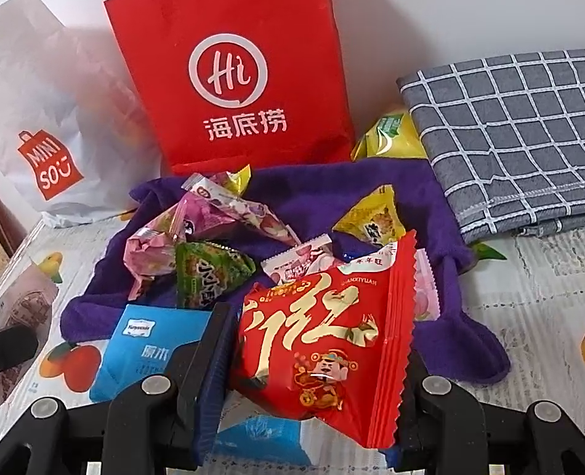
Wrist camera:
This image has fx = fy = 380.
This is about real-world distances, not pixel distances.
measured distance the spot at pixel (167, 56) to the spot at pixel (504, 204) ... 14.5 inches
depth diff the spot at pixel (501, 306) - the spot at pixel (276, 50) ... -2.6 inches
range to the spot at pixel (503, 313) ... 10.5 inches
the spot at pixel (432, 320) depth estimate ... 10.0 inches
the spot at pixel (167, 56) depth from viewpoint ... 13.8 inches
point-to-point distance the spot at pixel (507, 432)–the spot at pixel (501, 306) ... 9.5 inches
